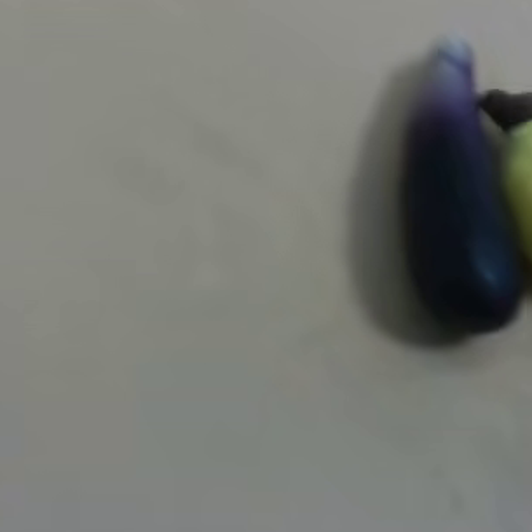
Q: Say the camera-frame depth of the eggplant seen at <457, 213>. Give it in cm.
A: 40.4 centimetres.
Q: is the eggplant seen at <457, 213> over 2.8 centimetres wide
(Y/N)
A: Y.
